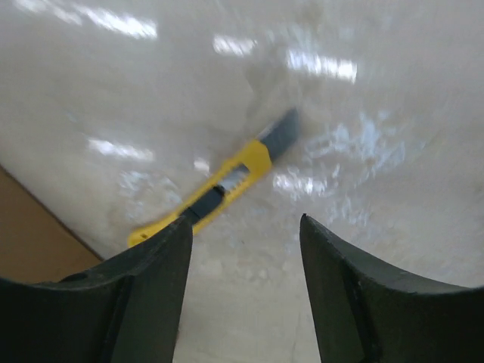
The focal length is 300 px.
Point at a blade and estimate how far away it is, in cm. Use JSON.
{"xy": [281, 134], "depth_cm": 19.2}
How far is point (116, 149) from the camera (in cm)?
20.5
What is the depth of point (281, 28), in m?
0.174
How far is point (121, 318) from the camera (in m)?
0.068
